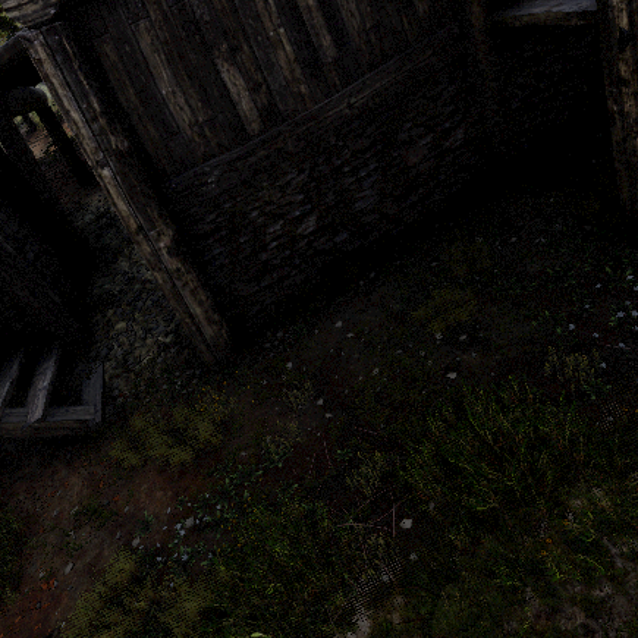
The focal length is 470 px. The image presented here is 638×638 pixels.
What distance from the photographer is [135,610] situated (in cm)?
461

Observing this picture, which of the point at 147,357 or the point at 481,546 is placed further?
the point at 147,357

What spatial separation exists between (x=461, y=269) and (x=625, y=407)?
99.0 inches

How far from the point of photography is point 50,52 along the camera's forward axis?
179 inches

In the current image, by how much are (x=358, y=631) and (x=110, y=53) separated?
19.9ft

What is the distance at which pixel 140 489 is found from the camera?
5802 millimetres

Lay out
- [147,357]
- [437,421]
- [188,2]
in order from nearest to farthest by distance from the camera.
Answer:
[437,421] < [188,2] < [147,357]

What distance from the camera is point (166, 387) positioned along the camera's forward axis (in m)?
6.90

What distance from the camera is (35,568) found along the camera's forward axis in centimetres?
553

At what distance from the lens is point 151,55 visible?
5.09 metres

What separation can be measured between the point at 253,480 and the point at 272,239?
3.14 metres

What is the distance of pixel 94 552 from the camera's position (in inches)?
212

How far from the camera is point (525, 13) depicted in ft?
18.0

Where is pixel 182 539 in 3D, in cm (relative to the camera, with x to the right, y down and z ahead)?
(-145, 230, 503)

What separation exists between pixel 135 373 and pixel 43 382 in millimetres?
1414

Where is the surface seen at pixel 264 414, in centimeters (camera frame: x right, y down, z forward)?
(-69, 116, 588)

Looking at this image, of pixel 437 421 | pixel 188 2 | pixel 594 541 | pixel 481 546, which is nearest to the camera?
pixel 594 541

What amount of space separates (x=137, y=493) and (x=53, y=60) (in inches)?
197

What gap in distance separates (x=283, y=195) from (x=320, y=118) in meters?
1.10

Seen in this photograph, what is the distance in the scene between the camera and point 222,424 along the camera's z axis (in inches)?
238

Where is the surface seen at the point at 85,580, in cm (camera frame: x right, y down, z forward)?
(-254, 281, 514)

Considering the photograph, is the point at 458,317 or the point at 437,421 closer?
the point at 437,421

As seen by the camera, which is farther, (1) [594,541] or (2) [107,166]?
(2) [107,166]
